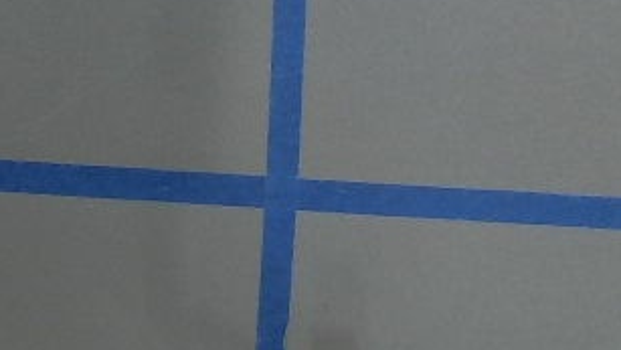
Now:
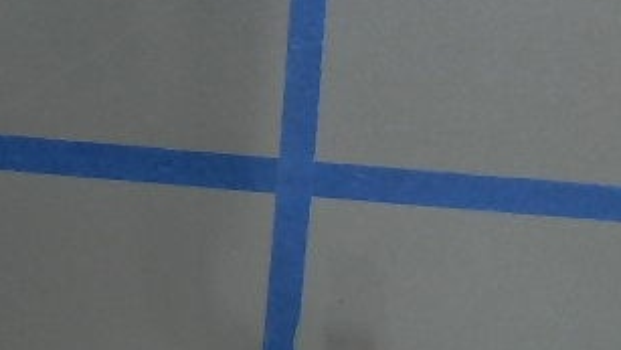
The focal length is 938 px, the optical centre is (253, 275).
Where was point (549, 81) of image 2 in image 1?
[508, 102]
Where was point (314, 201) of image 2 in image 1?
[299, 214]
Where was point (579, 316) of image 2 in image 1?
[542, 313]
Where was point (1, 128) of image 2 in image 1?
[14, 155]
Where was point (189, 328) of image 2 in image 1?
[188, 332]
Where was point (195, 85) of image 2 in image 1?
[188, 112]
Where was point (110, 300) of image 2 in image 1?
[116, 308]
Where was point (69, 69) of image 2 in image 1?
[75, 100]
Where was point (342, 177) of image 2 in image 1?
[324, 192]
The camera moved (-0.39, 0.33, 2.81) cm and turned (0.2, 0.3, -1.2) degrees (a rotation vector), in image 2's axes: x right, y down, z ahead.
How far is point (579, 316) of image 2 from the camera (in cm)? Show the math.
Match in image 1: (542, 313)
Lens distortion: small
Without the rotation = (542, 313) rotated by (-0.2, -0.3, 1.2) degrees = (536, 322)
Parallax in x = 536 - 579 = -43 px
Pixels from centre = 536 - 253 = 283 px
Depth = (focal length · move right - pixels from centre · move ahead) / parallax = (938 · (-0.39) - 283 · 2.81) / (-43) = (-365.82 - 795.23) / (-43) = -1161.05 / (-43) = 27.0 cm
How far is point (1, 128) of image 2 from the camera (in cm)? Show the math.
Match in image 1: (14, 155)
Lens distortion: small
Without the rotation = (14, 155) rotated by (-0.2, -0.3, 1.2) degrees = (11, 153)
Parallax in y = 153 - 128 = 25 px
Pixels from centre = 153 - 275 = -122 px
Depth = (focal length · move down - pixels from centre · move ahead) / parallax = (938 · 0.33 - (-122) · 2.81) / 25 = (309.54 - (-342.82)) / 25 = 652.36 / 25 = 26.1 cm
